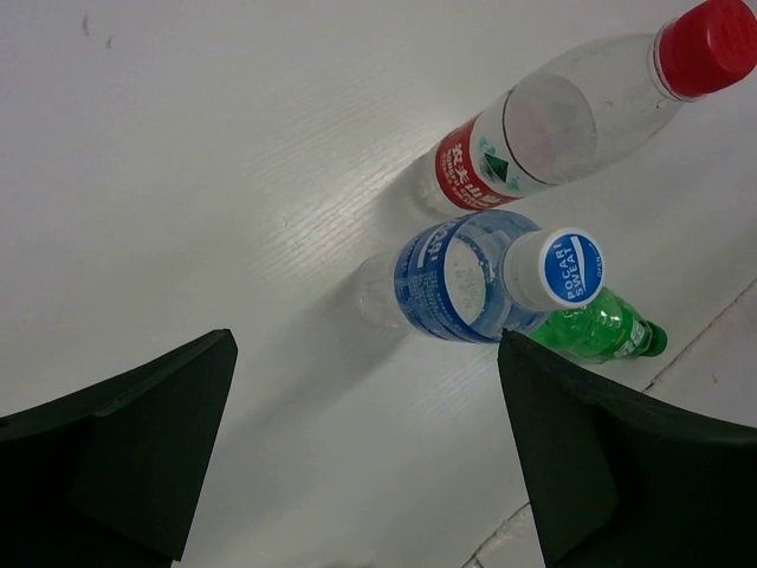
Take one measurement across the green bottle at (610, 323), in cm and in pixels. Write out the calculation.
True span: about 5.6 cm
Edge pixels: (583, 360), (627, 303)
Span in the image = sqrt((627 - 583)^2 + (360 - 303)^2) = 72 px
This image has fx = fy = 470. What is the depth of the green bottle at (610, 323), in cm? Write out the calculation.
Depth = focal length * true span / span in the image = 470 * 5.6 / 72 = 36.6 cm
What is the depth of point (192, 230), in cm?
31.9
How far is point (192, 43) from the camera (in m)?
0.324
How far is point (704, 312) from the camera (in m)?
0.452
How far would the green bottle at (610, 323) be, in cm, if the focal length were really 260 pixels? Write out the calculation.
Depth = focal length * true span / span in the image = 260 * 5.6 / 72 = 20.2 cm
